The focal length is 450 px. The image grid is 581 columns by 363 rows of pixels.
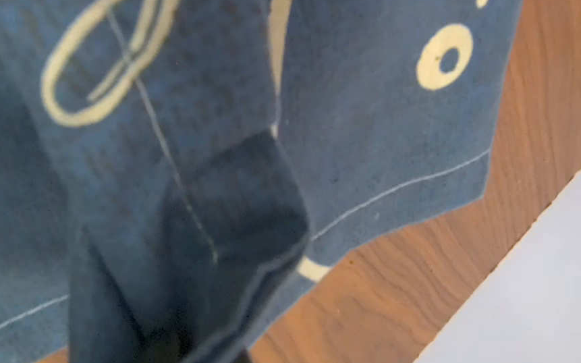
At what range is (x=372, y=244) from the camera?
23.1 cm

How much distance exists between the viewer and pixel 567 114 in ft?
0.99

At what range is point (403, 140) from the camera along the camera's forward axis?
18.1 cm

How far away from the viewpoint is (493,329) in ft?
1.17

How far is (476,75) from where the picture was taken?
0.19 meters

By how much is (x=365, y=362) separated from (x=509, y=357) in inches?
4.41

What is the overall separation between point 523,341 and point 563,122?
13.2 centimetres

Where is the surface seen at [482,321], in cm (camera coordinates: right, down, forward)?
(11.5, 7.9, 35.7)

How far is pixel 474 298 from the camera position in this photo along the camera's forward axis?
36.0 cm

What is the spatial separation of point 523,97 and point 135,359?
0.743 ft

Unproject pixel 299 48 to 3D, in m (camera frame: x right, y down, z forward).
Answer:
(0.002, -0.034, 0.126)

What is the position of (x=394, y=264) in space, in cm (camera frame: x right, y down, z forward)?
(4.6, 3.5, 25.4)

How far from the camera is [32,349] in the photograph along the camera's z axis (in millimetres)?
122

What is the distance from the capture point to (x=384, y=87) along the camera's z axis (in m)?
0.16

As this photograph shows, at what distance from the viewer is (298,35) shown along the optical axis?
0.406ft
